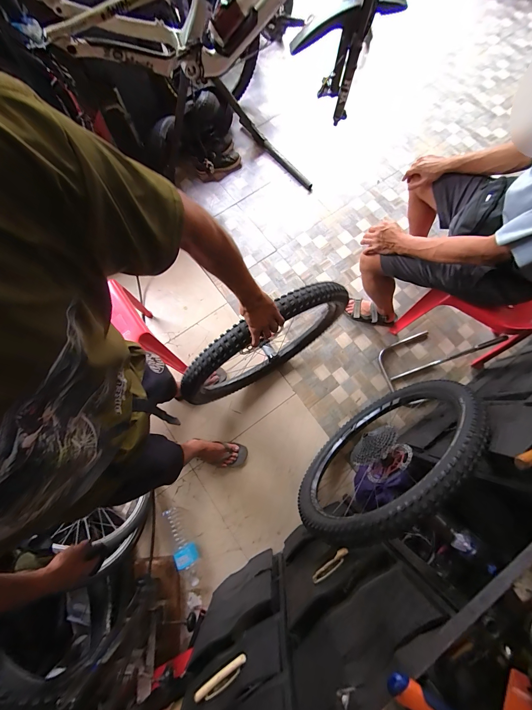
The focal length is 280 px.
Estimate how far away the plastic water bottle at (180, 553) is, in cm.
119.0
